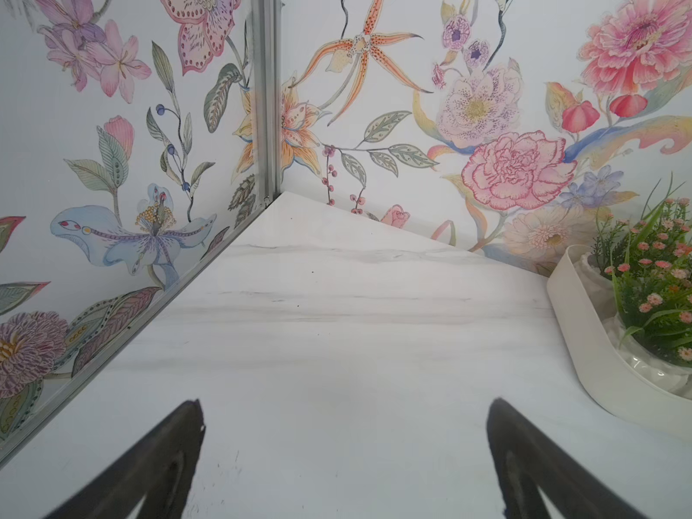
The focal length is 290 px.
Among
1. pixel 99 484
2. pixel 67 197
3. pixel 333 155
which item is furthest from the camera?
pixel 333 155

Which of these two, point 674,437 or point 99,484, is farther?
point 674,437

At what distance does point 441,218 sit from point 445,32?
0.916 ft

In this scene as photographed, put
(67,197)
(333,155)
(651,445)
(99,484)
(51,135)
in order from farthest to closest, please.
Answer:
(333,155)
(651,445)
(67,197)
(51,135)
(99,484)

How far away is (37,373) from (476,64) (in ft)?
2.115

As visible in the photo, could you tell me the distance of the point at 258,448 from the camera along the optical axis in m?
0.282

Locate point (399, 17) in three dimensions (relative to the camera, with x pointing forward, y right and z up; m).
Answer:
(0.412, 0.077, 0.327)

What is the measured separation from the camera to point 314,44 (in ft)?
1.531

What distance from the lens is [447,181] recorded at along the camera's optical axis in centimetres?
52.1

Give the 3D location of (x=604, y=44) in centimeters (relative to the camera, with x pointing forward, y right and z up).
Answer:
(36.2, 32.7, 25.4)

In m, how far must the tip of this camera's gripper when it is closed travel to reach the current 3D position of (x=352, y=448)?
0.235

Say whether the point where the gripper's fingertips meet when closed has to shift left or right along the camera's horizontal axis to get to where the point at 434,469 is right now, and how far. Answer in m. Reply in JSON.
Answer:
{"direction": "right", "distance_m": 0.088}

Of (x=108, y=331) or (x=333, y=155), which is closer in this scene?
(x=108, y=331)

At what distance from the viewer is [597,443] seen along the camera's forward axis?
1.092ft

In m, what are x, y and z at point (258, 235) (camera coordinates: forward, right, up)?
(0.501, -0.150, 0.039)

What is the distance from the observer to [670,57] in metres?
0.350

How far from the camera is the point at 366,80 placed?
1.547 ft

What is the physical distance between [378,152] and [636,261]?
0.400 m

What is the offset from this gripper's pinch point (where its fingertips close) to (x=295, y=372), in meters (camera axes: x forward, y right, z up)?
(0.243, -0.059, -0.074)

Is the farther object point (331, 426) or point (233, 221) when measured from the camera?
point (233, 221)

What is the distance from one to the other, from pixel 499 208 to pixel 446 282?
162 mm

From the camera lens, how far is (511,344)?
41.7 cm

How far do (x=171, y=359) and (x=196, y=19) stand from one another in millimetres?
385

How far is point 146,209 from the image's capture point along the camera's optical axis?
1.229 ft

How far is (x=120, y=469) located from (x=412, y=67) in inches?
20.34

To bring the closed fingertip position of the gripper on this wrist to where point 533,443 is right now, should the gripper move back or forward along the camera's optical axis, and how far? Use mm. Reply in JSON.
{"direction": "back", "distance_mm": 21}

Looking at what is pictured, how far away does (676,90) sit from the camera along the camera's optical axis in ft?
1.193
